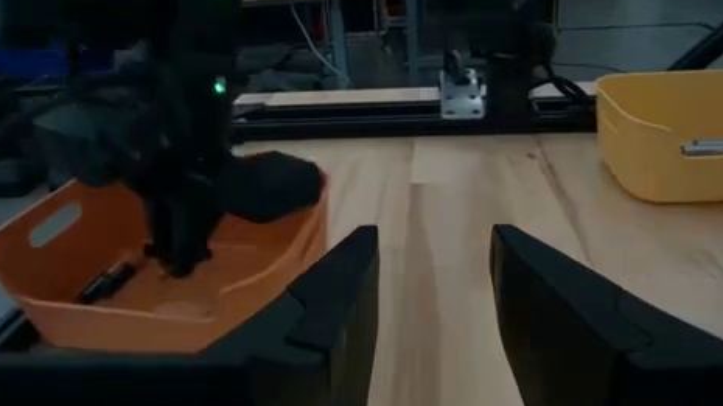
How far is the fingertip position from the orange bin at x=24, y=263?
32.8 centimetres
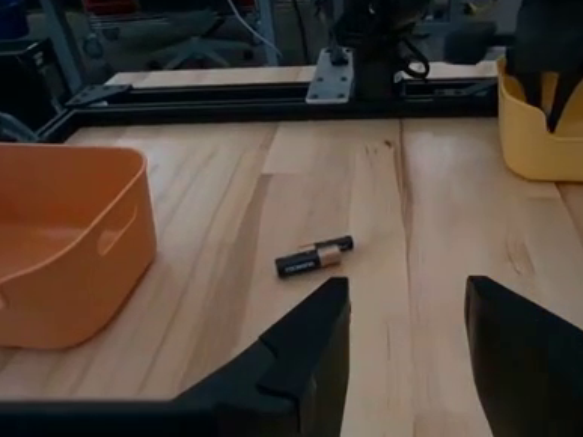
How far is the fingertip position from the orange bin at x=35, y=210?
40.5 centimetres
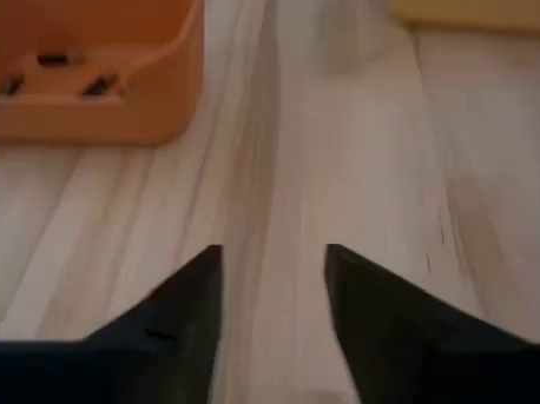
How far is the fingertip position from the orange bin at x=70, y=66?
32.6 centimetres
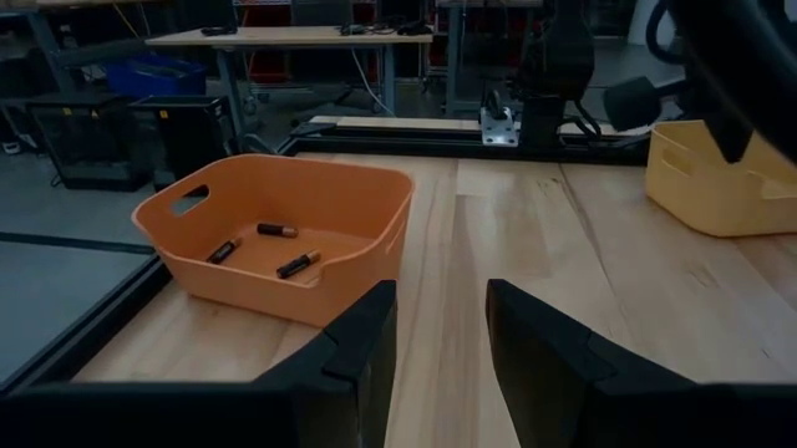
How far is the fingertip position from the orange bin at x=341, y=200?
28.8 centimetres
